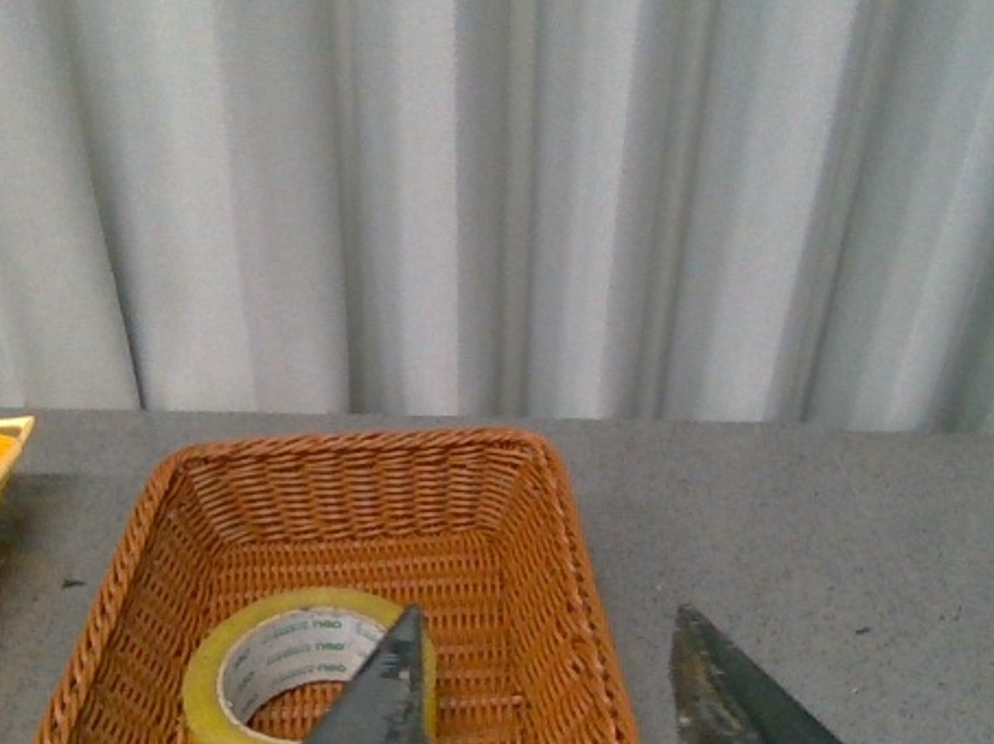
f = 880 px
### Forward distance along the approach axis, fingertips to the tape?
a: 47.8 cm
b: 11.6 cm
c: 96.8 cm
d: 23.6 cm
d

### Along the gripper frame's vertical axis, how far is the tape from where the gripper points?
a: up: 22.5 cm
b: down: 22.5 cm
b

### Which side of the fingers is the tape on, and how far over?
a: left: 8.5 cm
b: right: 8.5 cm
a

